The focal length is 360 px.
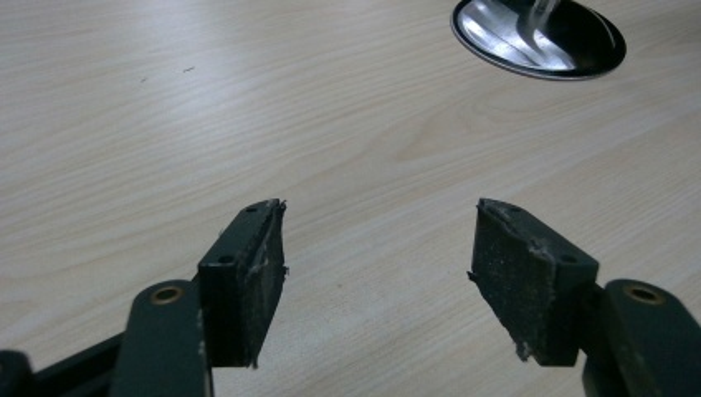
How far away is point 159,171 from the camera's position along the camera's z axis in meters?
0.22

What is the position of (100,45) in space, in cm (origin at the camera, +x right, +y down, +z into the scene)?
(-21.7, -13.3, 30.9)

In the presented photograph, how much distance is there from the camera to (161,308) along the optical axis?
0.06 m

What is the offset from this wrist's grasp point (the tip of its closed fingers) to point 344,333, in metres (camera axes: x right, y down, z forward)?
(-0.013, 0.054, 0.046)

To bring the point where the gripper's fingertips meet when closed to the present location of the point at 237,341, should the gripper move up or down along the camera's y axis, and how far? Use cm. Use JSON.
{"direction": "down", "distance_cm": 2.1}

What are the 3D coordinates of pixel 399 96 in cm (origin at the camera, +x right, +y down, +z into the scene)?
(3.8, -7.6, 27.1)

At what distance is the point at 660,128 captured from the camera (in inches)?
10.01

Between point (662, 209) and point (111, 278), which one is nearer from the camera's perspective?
point (111, 278)

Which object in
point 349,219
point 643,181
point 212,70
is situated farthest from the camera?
point 212,70

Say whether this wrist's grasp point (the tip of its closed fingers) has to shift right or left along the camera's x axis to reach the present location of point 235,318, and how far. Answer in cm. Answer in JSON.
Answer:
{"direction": "left", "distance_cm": 3.2}

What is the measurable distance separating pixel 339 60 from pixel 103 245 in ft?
0.71

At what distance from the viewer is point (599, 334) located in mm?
63

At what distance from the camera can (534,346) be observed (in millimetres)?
75

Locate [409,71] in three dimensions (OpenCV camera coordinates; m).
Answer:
(0.049, -0.103, 0.292)

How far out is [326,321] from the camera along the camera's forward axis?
16.2 cm

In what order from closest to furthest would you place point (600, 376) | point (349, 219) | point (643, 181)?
point (600, 376) → point (349, 219) → point (643, 181)

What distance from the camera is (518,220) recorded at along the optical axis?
84 mm

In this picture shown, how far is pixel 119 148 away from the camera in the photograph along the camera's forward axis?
0.23 m

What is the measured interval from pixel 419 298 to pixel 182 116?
200 mm

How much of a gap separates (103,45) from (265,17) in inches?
5.70

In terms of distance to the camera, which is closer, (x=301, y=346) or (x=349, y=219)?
(x=301, y=346)

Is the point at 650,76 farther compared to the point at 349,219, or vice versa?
the point at 650,76

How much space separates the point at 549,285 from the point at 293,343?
0.12 m

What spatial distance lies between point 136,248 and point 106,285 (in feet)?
0.07

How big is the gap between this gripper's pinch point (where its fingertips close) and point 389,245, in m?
0.08

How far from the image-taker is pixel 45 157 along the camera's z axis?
22.2 centimetres

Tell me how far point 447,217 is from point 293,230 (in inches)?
3.36
